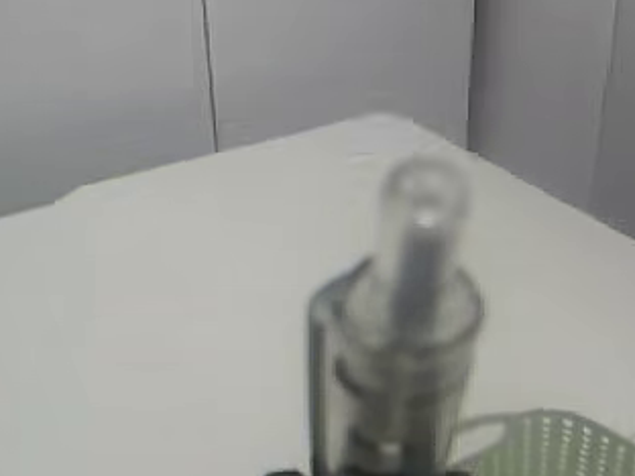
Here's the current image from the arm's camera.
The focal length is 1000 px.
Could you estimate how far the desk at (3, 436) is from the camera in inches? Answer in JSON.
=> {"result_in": 27.7}
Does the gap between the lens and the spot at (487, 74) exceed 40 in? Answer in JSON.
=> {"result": true}
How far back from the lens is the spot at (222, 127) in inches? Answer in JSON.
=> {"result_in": 48.4}
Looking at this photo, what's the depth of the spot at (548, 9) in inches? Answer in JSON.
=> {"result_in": 49.3}
